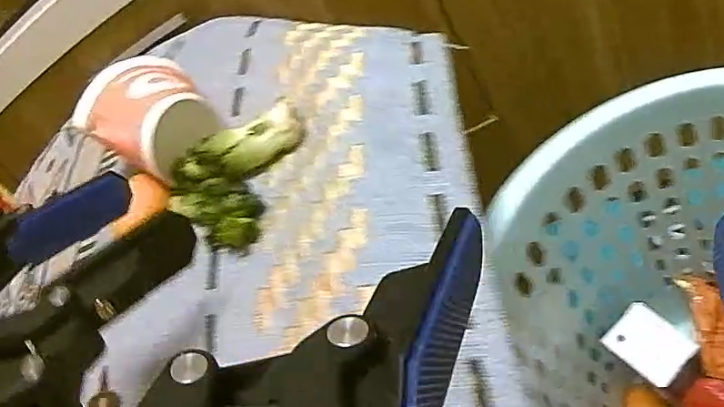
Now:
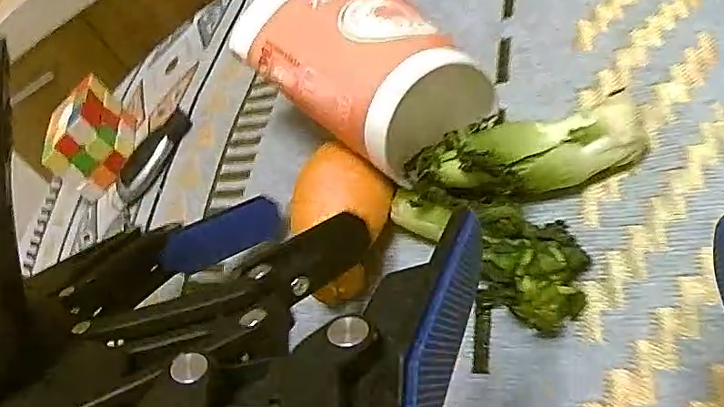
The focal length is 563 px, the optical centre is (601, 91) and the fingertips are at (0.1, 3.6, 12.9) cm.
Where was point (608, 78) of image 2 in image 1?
[290, 97]
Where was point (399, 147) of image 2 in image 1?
[165, 161]
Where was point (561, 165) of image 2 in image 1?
[248, 151]
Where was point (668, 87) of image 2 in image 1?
[324, 92]
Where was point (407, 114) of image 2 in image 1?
[163, 136]
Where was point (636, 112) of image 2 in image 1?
[293, 110]
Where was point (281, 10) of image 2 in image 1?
[101, 94]
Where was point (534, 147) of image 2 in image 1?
[231, 142]
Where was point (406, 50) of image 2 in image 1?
[160, 97]
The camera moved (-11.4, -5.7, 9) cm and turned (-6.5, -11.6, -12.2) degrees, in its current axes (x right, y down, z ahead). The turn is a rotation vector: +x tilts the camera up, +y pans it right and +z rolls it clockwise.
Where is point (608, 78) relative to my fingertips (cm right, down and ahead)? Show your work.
Match in image 1: (290, 97)
Lens distortion: too large to triangulate
Depth by eye: about 22.8 cm
Right of the camera = (x - centre x) * depth / focal length = (608 - 601) * 22.8 / 563 = 0.3 cm
Down from the camera = (y - centre y) * depth / focal length = (78 - 91) * 22.8 / 563 = -0.5 cm
From the fingertips = (right, down, depth) - fingertips = (0.3, -0.5, 22.8) - (0.1, 3.6, 12.9) = (0.2, -4.1, 9.9) cm
Would closing now pinch that exact spot? no
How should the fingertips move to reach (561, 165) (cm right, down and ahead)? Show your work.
Match in image 1: (248, 151)
Lens distortion: too large to triangulate
Depth by eye: about 18.6 cm
Right of the camera = (x - centre x) * depth / focal length = (561 - 601) * 18.6 / 563 = -1.3 cm
Down from the camera = (y - centre y) * depth / focal length = (165 - 91) * 18.6 / 563 = 2.4 cm
From the fingertips = (right, down, depth) - fingertips = (-1.3, 2.4, 18.6) - (0.1, 3.6, 12.9) = (-1.4, -1.2, 5.7) cm
Would closing now pinch that exact spot? no
